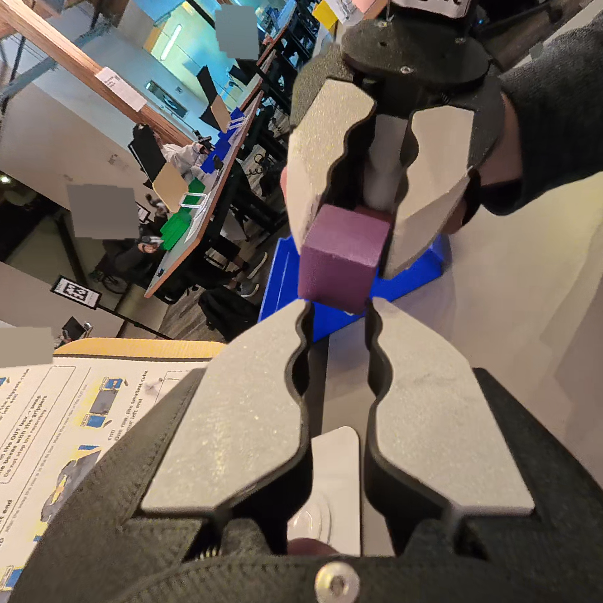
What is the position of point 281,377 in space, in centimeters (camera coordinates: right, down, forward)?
(-0.4, 1.9, 8.9)

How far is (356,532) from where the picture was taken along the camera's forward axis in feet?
1.18

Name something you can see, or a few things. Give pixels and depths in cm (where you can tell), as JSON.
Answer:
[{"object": "small purple cube", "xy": [336, 270], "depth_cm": 11.9}, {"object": "printed instruction sheet", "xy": [23, 439], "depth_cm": 37.7}, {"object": "grey table", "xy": [564, 368], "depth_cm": 29.1}, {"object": "blue bin", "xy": [283, 299]}]

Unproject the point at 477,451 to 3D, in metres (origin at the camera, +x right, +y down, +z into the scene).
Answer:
(0.035, 0.030, 0.066)

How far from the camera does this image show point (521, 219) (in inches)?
16.34

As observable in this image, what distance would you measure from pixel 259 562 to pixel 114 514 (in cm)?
2.8

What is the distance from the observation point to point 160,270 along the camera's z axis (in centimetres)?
278.4

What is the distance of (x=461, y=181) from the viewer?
14.3cm

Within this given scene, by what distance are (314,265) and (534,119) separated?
0.23 metres

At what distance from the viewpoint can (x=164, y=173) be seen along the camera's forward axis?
8.901 ft

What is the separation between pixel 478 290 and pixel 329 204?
34.2 centimetres

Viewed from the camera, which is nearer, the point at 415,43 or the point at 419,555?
the point at 419,555

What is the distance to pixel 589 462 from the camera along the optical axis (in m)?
0.24

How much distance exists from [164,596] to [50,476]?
38.9cm

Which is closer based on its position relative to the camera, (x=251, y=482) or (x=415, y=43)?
(x=251, y=482)

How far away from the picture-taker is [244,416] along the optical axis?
7.9cm

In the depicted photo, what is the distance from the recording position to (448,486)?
0.06 m
